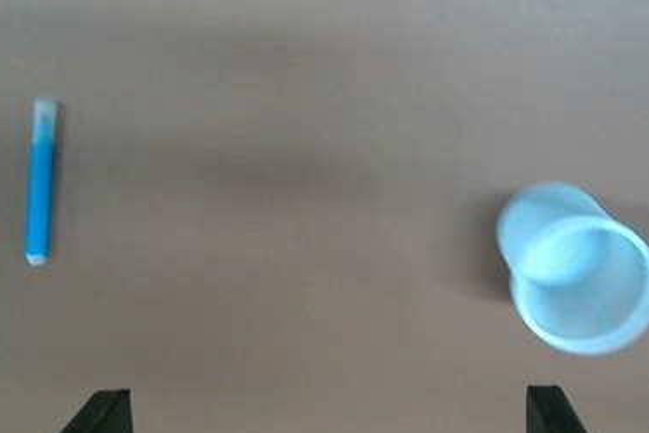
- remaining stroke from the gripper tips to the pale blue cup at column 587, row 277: 33 cm
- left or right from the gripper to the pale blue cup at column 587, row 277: Right
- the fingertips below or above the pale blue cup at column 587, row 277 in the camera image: Below
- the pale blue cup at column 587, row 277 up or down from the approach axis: Down
